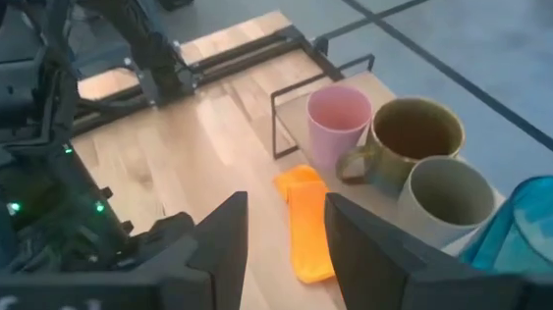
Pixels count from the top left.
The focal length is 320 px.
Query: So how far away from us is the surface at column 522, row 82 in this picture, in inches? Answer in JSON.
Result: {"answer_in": 75.2}
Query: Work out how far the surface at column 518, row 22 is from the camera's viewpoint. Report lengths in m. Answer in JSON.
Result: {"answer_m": 2.232}
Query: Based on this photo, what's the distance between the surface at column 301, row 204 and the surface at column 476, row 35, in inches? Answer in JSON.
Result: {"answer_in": 87.5}
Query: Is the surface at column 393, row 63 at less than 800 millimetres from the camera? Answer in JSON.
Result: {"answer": false}
